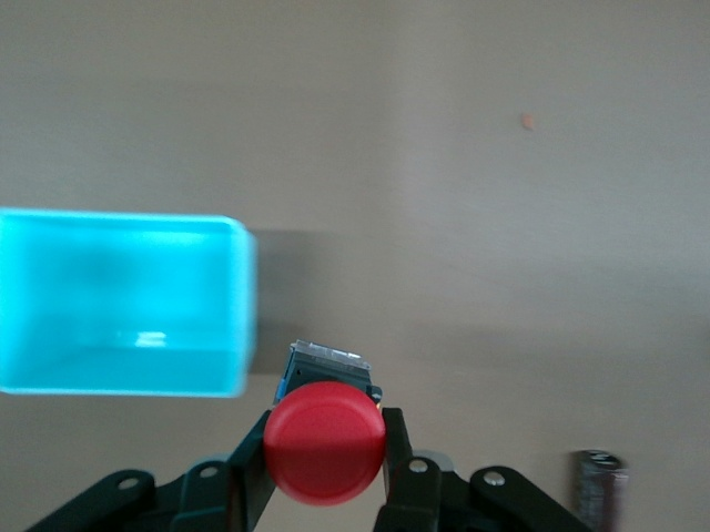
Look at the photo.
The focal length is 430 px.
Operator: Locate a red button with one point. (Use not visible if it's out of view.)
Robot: (324, 442)
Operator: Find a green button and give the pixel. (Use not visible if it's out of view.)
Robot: not visible
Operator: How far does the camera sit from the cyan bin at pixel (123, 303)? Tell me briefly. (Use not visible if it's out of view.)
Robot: Estimated at 31.9 cm.
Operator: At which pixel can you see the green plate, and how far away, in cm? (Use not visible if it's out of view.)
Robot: not visible
